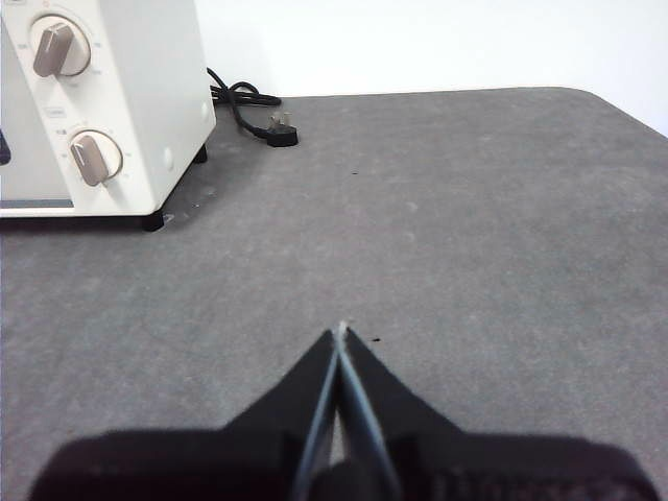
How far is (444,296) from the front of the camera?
32.5 cm

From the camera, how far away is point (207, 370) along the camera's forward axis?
0.903 feet

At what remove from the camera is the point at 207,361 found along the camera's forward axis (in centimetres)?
28.1

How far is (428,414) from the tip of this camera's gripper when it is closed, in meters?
0.05

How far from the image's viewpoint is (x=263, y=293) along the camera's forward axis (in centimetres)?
33.2

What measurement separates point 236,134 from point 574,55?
1.672ft

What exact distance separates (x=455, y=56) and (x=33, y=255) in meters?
0.60

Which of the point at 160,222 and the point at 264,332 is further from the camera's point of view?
the point at 160,222

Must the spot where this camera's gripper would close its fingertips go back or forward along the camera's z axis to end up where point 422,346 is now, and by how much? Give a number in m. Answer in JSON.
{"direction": "forward", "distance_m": 0.154}

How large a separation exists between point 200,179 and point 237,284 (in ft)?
0.62

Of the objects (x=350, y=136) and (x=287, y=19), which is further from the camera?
(x=287, y=19)

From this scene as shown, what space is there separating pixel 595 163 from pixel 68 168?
495 mm

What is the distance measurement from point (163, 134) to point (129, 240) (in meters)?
0.09

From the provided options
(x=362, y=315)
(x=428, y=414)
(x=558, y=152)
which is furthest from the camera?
(x=558, y=152)

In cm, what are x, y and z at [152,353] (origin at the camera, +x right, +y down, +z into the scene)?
(-11.5, 6.3, 28.7)

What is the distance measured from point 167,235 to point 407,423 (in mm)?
356

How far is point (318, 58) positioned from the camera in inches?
27.37

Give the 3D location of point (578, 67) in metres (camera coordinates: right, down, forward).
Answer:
(0.356, -0.274, 0.711)

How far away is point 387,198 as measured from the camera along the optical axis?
44.6 cm

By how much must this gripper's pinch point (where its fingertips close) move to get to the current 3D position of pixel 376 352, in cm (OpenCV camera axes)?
(2.1, 3.6, 15.0)

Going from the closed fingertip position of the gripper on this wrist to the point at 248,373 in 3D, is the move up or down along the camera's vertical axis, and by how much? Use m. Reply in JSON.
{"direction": "down", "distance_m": 0.046}

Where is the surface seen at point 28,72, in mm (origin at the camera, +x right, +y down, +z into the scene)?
(-205, -116, 308)

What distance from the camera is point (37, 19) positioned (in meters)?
0.29

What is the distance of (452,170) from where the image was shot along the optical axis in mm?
495

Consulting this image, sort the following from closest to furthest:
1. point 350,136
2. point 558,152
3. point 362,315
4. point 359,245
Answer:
point 362,315 < point 359,245 < point 558,152 < point 350,136

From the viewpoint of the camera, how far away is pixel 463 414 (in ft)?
0.81
